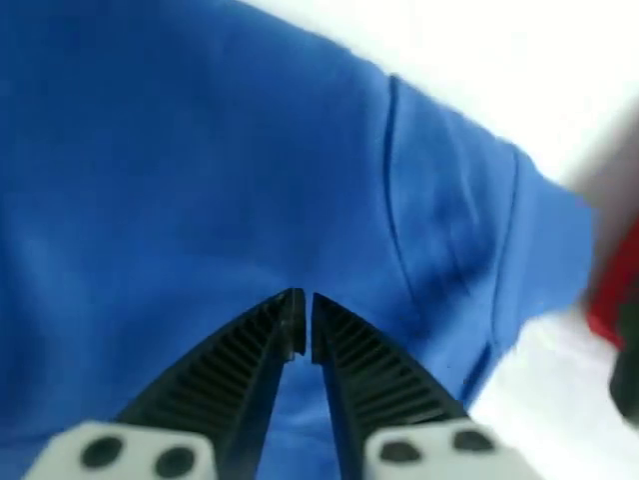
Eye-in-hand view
<question>i need the depth for point x=140, y=99
a: 132mm
b: 268mm</question>
<answer>a: 132mm</answer>
<question>Depth order question: does point x=357, y=397 come after point x=450, y=83 going away from the camera?
a: Yes
b: No</question>
<answer>b: No</answer>
<question>What distance separates point x=171, y=155 from the camera?
a: 136mm
b: 192mm</question>
<answer>a: 136mm</answer>
<question>Say the depth of point x=508, y=330.
a: 293mm
b: 557mm
c: 154mm
d: 81mm</question>
<answer>c: 154mm</answer>
<question>Give an estimate of the distance between point x=171, y=155 and point x=357, y=397.
a: 90mm
b: 192mm
c: 407mm</question>
<answer>a: 90mm</answer>
<question>Distance of point x=555, y=233 from camera < 80mm?
a: Yes
b: No</question>
<answer>b: No</answer>
<question>How far does the camera sit from point x=617, y=69?
a: 316mm
b: 145mm</question>
<answer>b: 145mm</answer>
